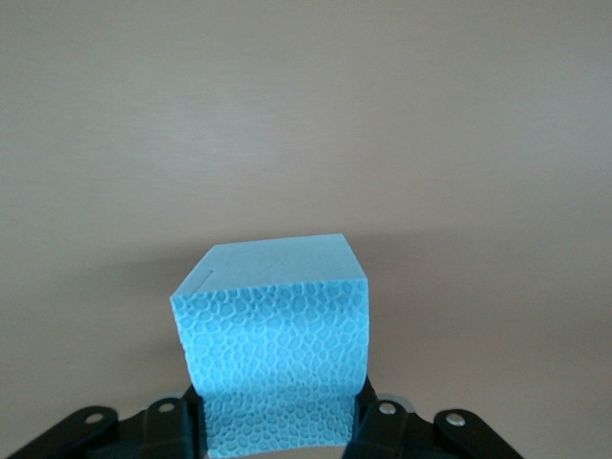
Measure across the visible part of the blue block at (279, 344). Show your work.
Real size ≈ 5.8 cm
Endpoints: (186, 355), (368, 335)
Size in the image = sqrt((368 - 186)^2 + (355 - 335)^2) = 183 px
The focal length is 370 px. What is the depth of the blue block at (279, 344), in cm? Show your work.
Distance from the camera = focal length * real size / size in the image = 370 * 5.8 / 183 = 11.7 cm
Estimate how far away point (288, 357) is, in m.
0.119
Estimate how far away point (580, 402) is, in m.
0.316
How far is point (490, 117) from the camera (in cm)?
28.8
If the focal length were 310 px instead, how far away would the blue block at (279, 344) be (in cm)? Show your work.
Distance from the camera = focal length * real size / size in the image = 310 * 5.8 / 183 = 9.8 cm
